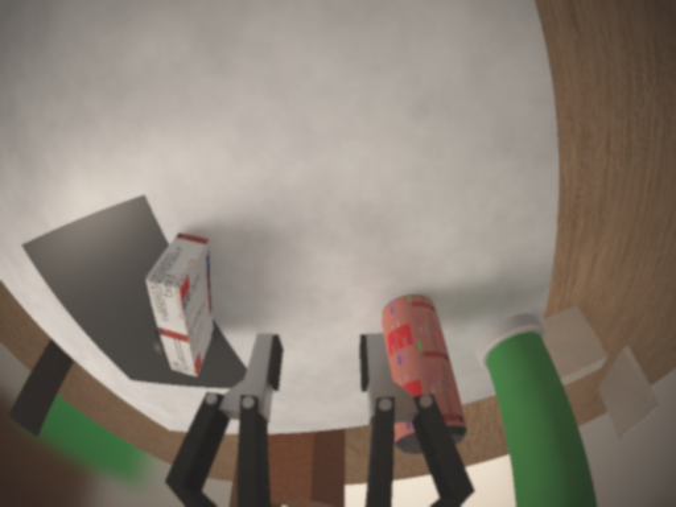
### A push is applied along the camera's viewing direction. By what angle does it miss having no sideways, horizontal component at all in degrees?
36

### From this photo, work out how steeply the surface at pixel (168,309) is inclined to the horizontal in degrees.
0

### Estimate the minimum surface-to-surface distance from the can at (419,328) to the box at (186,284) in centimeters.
16

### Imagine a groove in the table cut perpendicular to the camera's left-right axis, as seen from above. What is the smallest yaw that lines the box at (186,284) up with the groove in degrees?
14

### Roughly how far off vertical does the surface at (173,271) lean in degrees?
0

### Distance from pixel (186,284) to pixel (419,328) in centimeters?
18

